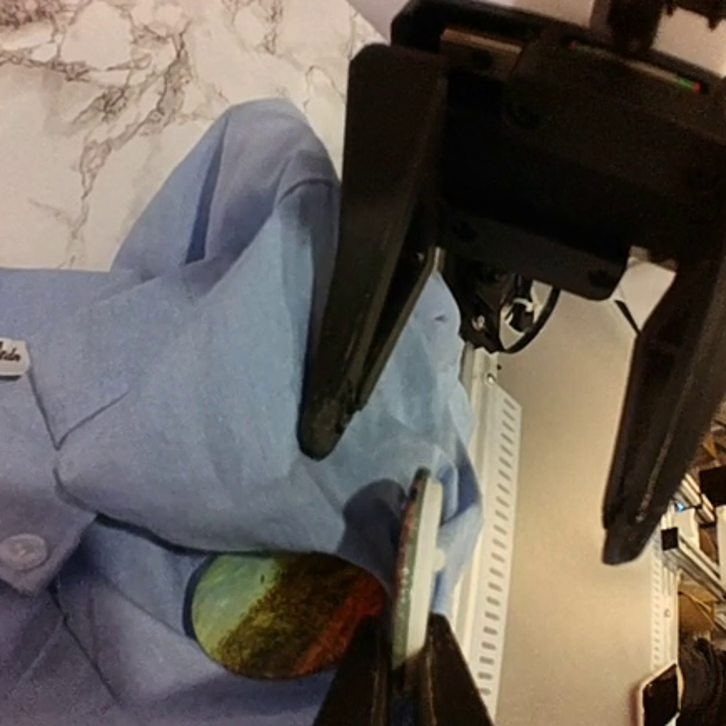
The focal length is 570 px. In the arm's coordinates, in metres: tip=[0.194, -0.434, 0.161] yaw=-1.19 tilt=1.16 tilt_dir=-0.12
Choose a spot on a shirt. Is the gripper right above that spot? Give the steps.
Shirt: pixel (49, 504)
Spot straight below the gripper: (110, 612)
Gap right in the image ≈ -0.046 m
Gap up in the image ≈ 0.024 m
Image right, in the arm's axes = (cos(yaw), sin(yaw)) = (cos(-1.19), sin(-1.19)) = (0.372, -0.928)
Image up, in the arm's axes = (-sin(yaw), cos(yaw)) = (0.928, 0.372)
Move = gap right * image right + gap up * image up = -0.046 * (0.372, -0.928) + 0.024 * (0.928, 0.372) = (0.005, 0.052) m
New position = tip + move = (0.194, -0.434) + (0.005, 0.052) = (0.199, -0.382) m
Length of the move = sqrt(0.005^2 + 0.052^2) = 0.052 m
Lined up (within 0.02 m)? 0.052 >= 0.02, so no
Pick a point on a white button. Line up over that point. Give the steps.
White button: pixel (20, 553)
Spot straight below the gripper: (110, 612)
Gap right in the image ≈ -0.052 m
Gap up in the image ≈ 0.010 m
Image right, in the arm's axes = (cos(yaw), sin(yaw)) = (cos(-1.19), sin(-1.19)) = (0.372, -0.928)
Image up, in the arm's axes = (-sin(yaw), cos(yaw)) = (0.928, 0.372)
Move = gap right * image right + gap up * image up = -0.052 * (0.372, -0.928) + 0.010 * (0.928, 0.372) = (-0.010, 0.052) m
New position = tip + move = (0.194, -0.434) + (-0.010, 0.052) = (0.184, -0.382) m
Length of the move = sqrt((-0.010)^2 + 0.052^2) = 0.053 m
Lined up before the move (within 0.02 m)? 0.053 >= 0.02, so no
